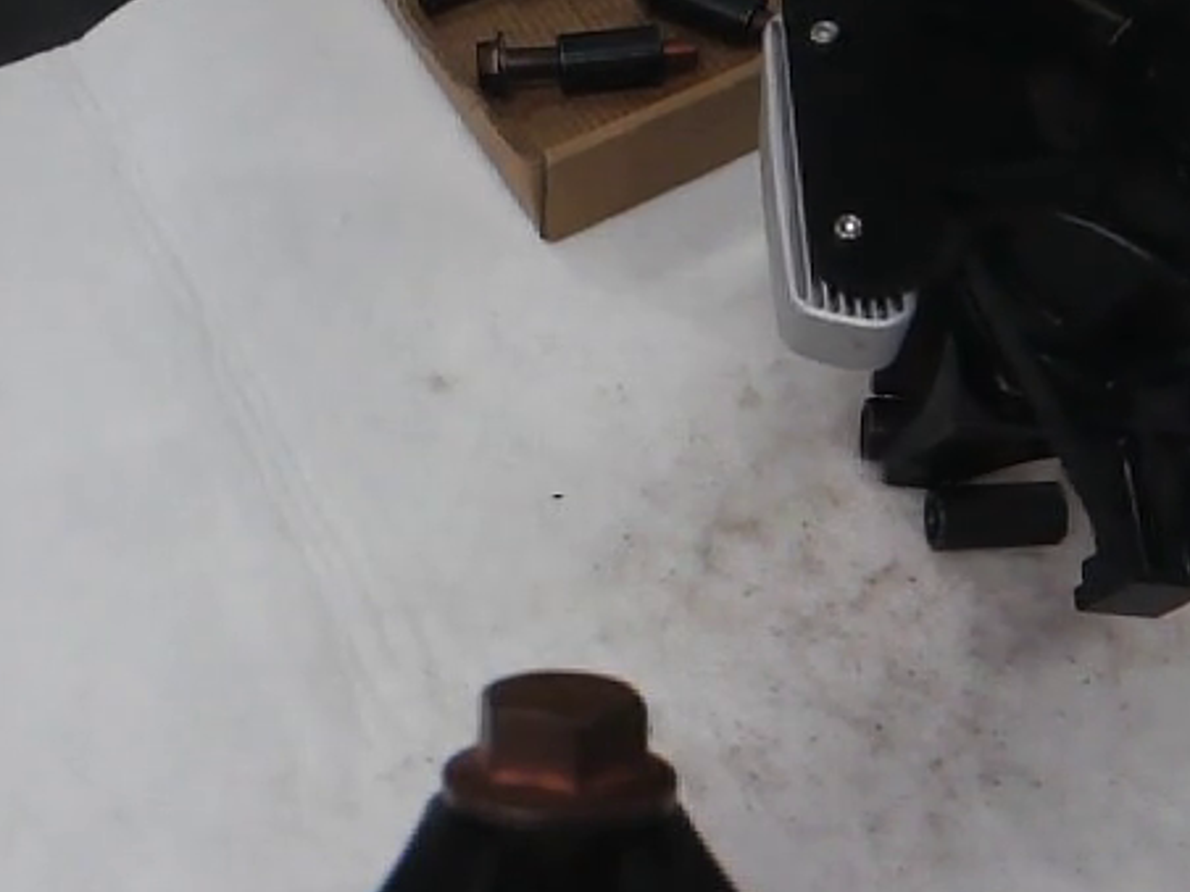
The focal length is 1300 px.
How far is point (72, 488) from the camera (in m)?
0.384
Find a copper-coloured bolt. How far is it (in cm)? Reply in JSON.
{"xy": [559, 738], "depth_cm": 10.5}
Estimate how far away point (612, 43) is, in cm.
42.9
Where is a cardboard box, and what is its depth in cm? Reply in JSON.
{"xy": [609, 177], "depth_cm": 40.0}
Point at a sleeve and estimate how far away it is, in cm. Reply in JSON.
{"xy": [999, 514], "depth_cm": 35.2}
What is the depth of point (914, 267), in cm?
23.7
